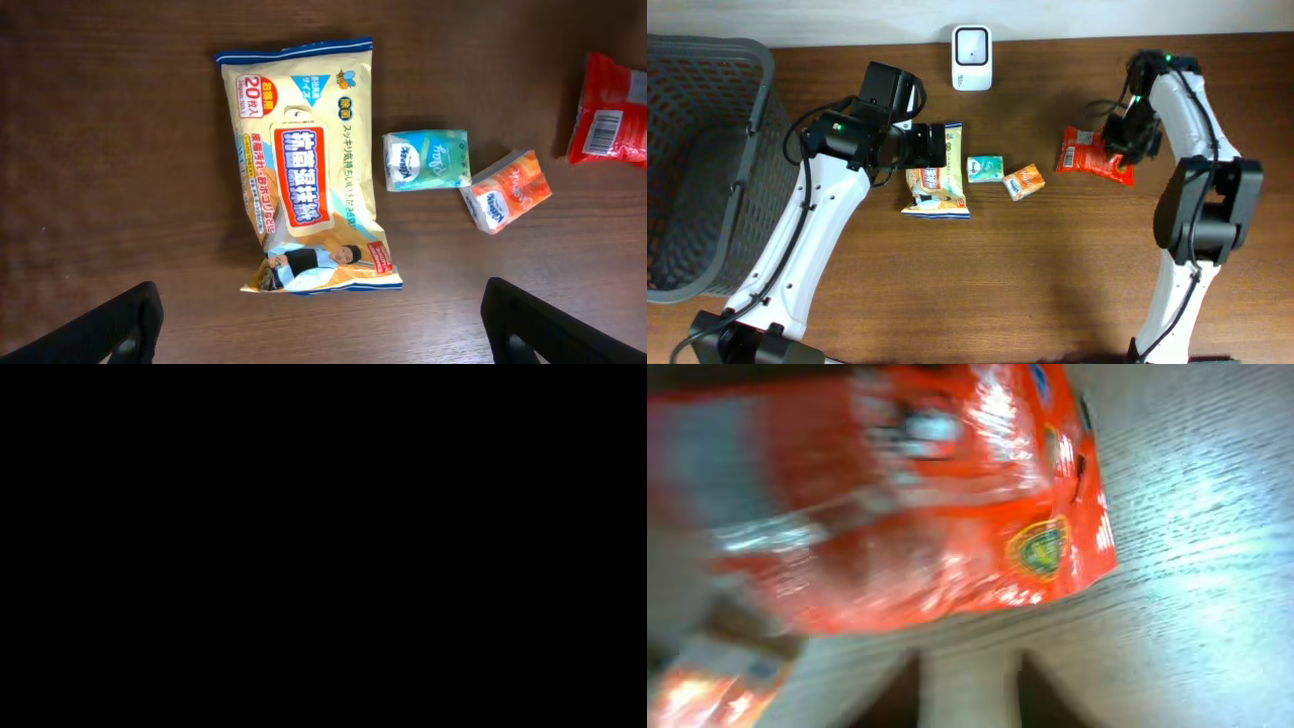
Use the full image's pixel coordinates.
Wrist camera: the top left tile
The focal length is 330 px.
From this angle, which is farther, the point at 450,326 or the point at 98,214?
the point at 450,326

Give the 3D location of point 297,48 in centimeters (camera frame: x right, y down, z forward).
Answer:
(-2.2, -11.6, 28.4)

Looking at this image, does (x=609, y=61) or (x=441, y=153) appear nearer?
(x=441, y=153)

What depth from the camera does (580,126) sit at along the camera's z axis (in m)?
0.33

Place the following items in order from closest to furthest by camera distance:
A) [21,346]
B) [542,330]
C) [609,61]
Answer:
[542,330], [21,346], [609,61]

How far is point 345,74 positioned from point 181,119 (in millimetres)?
152

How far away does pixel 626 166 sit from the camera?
35.4cm

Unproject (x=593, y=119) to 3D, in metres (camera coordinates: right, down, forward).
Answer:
(0.268, -0.062, 0.321)

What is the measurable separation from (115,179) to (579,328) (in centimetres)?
32.3

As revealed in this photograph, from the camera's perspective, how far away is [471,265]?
0.33 m

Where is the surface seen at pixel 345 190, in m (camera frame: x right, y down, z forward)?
(0.019, 0.007, 0.283)

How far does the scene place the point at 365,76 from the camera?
0.29m

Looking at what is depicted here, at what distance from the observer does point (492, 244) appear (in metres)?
0.33

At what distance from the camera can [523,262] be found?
1.105ft

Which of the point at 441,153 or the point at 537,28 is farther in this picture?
the point at 537,28

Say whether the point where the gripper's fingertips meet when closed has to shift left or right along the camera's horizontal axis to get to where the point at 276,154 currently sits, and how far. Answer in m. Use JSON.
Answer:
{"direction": "left", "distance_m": 0.038}

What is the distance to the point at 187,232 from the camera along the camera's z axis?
0.29 m

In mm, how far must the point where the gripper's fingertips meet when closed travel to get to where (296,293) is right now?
180

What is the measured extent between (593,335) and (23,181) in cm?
37.5

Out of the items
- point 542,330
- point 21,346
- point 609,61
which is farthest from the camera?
point 609,61

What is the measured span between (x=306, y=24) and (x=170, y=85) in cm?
13.7

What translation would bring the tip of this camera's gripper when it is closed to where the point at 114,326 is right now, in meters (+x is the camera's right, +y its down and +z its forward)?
(-0.046, -0.001, -0.022)

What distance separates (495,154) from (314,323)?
24.5cm

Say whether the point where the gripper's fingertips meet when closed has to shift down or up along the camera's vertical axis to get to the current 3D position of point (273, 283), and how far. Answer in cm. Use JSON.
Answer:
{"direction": "down", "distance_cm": 4.3}

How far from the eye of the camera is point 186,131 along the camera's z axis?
0.29 m

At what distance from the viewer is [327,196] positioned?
0.28m

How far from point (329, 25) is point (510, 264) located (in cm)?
30.0
